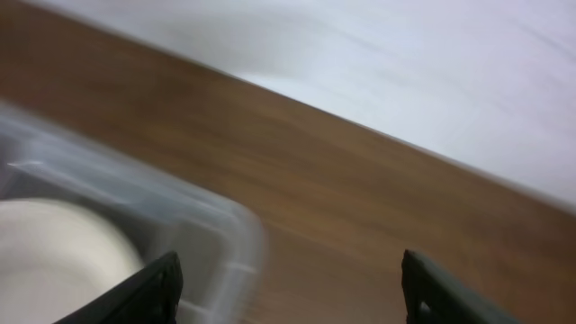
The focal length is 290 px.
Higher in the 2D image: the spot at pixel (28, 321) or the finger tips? In the 2D image, the finger tips appear higher than the spot at pixel (28, 321).
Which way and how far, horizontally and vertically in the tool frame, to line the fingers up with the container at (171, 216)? It's 118 millimetres to the left and 105 millimetres down in the gripper's frame.
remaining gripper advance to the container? Looks like 176 millimetres.
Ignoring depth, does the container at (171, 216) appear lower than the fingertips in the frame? No.
